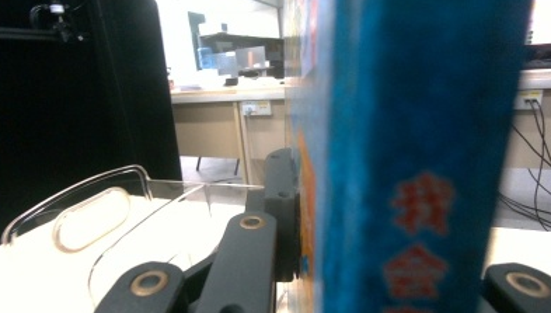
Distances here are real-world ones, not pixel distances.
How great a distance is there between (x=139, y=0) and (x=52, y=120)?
2.136ft

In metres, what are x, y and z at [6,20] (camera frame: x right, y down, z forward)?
(-0.947, -0.479, 1.062)

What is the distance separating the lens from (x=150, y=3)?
4.607ft

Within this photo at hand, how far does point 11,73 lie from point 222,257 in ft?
4.473

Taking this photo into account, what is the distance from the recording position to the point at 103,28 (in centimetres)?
127.3

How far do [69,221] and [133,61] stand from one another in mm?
1328

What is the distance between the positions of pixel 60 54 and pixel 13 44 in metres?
0.171

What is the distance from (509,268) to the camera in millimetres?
68

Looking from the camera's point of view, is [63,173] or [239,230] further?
[63,173]

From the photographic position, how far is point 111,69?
1.318 meters

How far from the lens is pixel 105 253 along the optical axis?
0.704ft

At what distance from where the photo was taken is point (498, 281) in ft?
0.212

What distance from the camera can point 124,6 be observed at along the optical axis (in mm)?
1340

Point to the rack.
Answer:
(105, 209)

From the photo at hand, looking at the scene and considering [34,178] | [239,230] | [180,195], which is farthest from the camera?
[34,178]

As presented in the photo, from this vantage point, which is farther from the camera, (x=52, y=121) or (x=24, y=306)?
(x=52, y=121)

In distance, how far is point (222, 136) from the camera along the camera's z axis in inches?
63.47

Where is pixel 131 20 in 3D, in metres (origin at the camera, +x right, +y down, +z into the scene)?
(-0.654, -0.616, 1.365)
